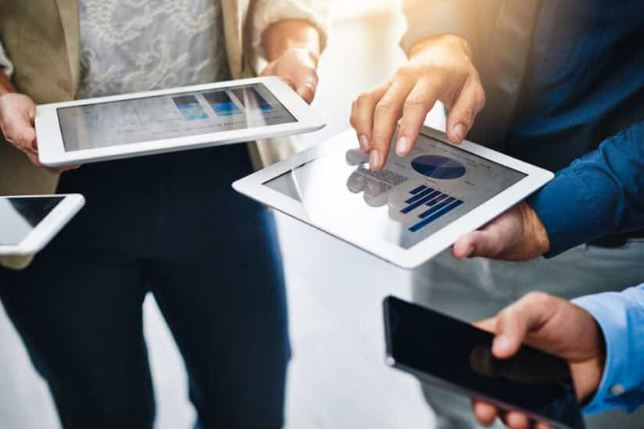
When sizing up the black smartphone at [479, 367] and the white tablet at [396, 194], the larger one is the white tablet.
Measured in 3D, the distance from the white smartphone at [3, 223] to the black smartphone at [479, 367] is 37.6 cm.
